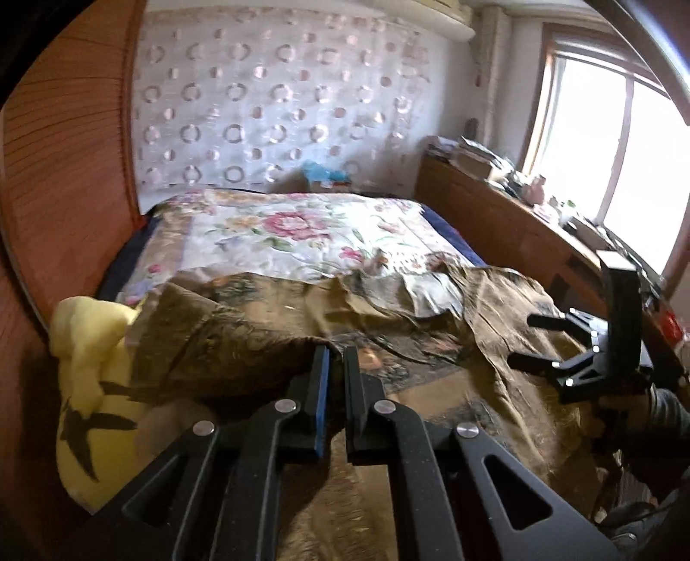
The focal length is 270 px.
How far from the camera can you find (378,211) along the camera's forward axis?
1306 millimetres

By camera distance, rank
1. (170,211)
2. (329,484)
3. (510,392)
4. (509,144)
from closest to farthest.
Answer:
(329,484)
(510,392)
(170,211)
(509,144)

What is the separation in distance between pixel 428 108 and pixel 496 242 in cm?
123.2

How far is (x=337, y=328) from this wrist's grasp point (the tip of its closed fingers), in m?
0.160

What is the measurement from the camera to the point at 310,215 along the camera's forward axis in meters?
1.148

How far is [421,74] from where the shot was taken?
1.509 m

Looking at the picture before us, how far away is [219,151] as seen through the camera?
1.526 m

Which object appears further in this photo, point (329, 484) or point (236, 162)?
point (236, 162)

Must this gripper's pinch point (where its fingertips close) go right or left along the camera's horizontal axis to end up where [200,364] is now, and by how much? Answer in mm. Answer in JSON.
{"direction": "left", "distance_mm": 89}

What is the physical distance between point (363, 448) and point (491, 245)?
72.10 inches

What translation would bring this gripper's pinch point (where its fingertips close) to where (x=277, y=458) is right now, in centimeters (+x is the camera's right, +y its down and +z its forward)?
(-1.5, 0.7, -7.3)

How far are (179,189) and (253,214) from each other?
1001mm

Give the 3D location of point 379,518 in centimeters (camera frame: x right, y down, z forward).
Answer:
(2.9, 16.3, 14.1)

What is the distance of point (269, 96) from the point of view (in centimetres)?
139.9

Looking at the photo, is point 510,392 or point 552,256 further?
point 552,256

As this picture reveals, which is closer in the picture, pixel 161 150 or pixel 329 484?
pixel 329 484

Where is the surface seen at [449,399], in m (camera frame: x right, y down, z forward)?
(0.110, 0.107, 0.235)

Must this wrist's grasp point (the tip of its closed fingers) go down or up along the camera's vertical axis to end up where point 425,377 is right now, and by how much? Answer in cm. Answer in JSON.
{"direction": "down", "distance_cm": 5.3}

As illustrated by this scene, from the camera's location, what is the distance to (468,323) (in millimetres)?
315

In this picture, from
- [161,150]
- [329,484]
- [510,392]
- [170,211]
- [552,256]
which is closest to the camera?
[329,484]

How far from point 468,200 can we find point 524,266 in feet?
2.066

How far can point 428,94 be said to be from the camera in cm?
163.4

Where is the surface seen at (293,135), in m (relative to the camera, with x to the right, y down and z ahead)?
(-0.319, -1.108, 1.644)

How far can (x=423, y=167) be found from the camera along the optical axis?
202.4 centimetres

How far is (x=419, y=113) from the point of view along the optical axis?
1738 millimetres

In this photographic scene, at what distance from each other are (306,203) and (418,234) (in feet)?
1.826

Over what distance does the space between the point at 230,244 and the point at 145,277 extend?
34.3cm
